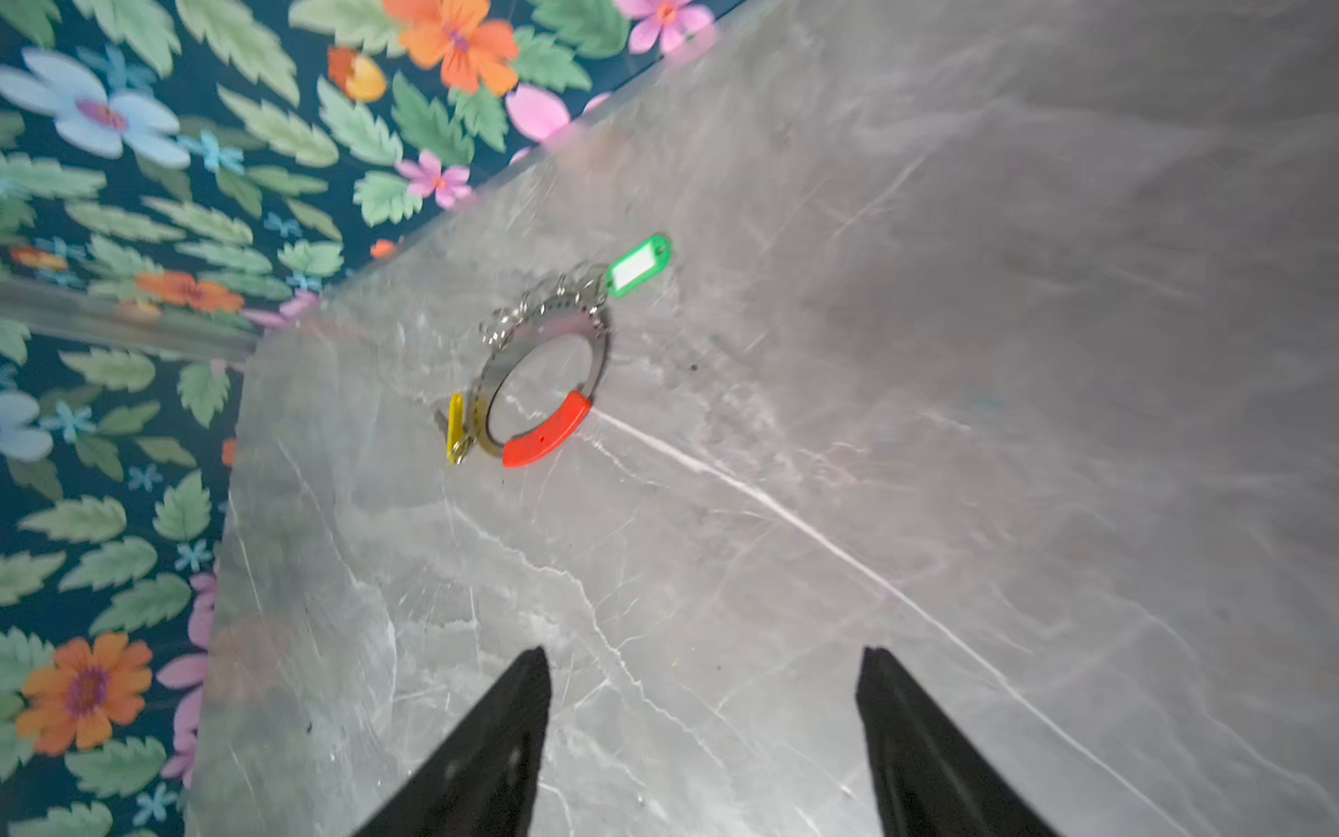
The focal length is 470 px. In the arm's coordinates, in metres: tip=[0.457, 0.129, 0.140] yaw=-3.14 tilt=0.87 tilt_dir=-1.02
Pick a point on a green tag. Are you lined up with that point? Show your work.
Green tag: at (639, 266)
Going straight down, the gripper lands at: (852, 595)
Offset right in the image ~ -0.111 m
Offset up in the image ~ 0.172 m
Image right, in the arm's axes = (cos(yaw), sin(yaw)) = (cos(-3.14), sin(-3.14)) = (-1.000, -0.002)
Image up, in the arm's axes = (-sin(yaw), cos(yaw)) = (0.002, -1.000)
Move = offset right * image right + offset up * image up = -0.111 * (-1.000, -0.002) + 0.172 * (0.002, -1.000) = (0.111, -0.172) m
Goal = tip + move = (0.457, 0.129) + (0.111, -0.172) = (0.568, -0.043) m
Distance to move = sqrt(0.111**2 + (-0.172)**2) = 0.205 m
Lined up (within 0.02 m)? 0.205 >= 0.02, so no
